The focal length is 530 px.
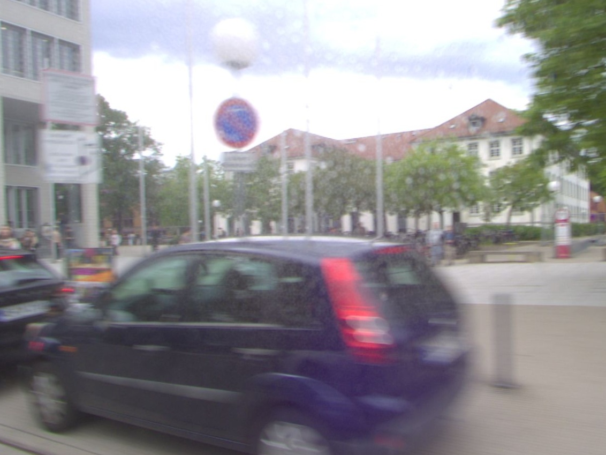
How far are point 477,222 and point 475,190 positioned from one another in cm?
3380

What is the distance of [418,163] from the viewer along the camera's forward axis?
81.3 ft

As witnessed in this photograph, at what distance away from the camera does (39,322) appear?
4723mm

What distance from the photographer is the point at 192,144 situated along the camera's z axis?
14.9m

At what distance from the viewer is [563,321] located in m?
7.56

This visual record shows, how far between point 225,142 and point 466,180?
2266 centimetres

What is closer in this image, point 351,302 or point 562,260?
point 351,302

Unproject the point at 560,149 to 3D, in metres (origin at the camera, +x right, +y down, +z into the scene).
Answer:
(6.94, -2.04, 13.49)

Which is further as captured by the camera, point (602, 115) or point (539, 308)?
point (539, 308)

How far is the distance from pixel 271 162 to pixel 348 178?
19.9 ft

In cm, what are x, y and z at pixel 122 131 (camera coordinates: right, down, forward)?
(-2417, -1256, 7568)

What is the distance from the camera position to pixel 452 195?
26.2 meters

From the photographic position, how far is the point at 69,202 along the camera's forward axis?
76786 mm

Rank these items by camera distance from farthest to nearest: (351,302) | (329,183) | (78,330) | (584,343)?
(329,183) → (584,343) → (78,330) → (351,302)

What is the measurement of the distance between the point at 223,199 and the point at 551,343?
31.2 meters

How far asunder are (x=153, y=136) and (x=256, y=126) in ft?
245

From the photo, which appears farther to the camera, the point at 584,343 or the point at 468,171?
the point at 468,171

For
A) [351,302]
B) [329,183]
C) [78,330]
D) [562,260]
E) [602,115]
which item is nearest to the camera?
[351,302]

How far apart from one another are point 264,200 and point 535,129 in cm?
2558

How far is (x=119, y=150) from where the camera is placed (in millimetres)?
72756

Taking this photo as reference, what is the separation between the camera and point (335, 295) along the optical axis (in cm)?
282

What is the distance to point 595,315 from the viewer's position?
7.95 meters

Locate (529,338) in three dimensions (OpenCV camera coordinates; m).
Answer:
(2.99, 1.41, 6.59)
